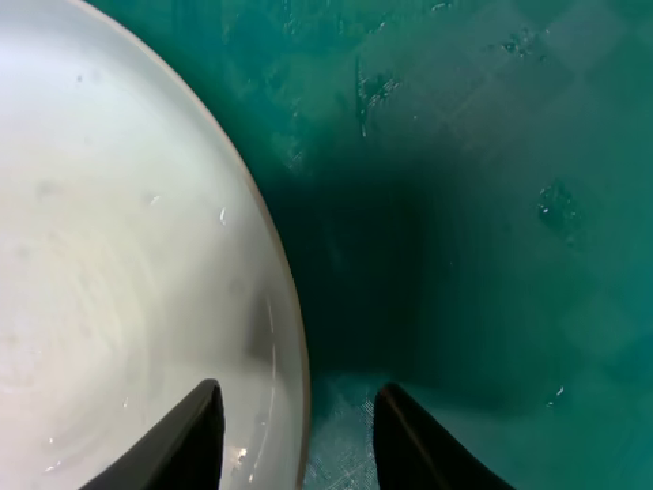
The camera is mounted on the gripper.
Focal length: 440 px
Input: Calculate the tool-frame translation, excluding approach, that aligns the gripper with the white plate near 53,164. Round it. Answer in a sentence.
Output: The offset is 6 centimeters to the left and 4 centimeters up.
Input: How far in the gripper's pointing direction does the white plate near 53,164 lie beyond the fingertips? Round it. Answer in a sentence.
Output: That'd be 4 centimeters.
